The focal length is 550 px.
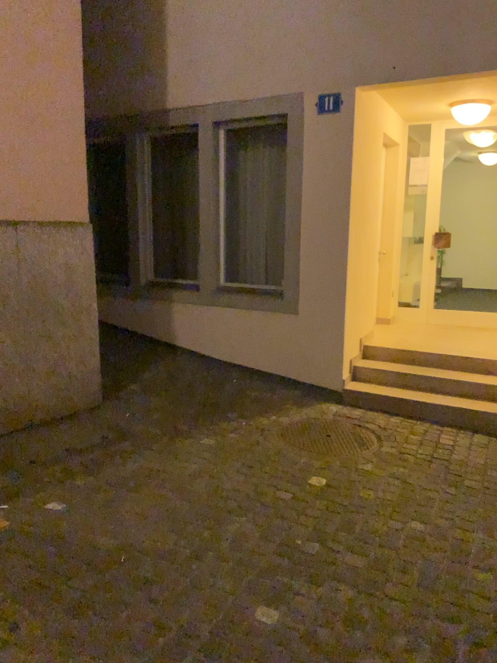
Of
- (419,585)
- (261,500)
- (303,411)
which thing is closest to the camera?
(419,585)

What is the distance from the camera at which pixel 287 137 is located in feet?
15.8

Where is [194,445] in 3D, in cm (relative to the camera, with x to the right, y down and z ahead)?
(-35, 79, 359)

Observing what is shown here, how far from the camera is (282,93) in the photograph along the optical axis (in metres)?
4.77

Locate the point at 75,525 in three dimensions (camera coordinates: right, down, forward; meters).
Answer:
(-0.79, 0.92, 2.52)

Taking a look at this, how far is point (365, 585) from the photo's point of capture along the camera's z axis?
2258 millimetres

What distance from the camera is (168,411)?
4.18 meters

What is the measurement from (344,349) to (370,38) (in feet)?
8.24

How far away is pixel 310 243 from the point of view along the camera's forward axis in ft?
15.7

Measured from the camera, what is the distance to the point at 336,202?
4590 mm

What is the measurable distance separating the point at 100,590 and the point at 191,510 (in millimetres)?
708

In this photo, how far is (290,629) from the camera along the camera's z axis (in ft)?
6.58

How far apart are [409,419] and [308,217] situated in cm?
188

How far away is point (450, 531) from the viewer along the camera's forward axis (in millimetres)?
2703

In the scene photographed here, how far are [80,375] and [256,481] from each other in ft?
5.87

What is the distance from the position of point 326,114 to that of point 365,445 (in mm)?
2680

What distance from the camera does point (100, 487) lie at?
293 cm

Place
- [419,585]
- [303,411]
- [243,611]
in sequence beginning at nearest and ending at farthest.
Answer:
[243,611] → [419,585] → [303,411]

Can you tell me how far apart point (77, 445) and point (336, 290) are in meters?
2.46

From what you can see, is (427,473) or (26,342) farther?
(26,342)

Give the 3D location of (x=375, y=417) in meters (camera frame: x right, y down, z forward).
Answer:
(1.00, 0.72, 4.30)

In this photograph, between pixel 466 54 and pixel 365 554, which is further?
pixel 466 54

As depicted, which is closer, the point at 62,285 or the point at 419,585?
the point at 419,585
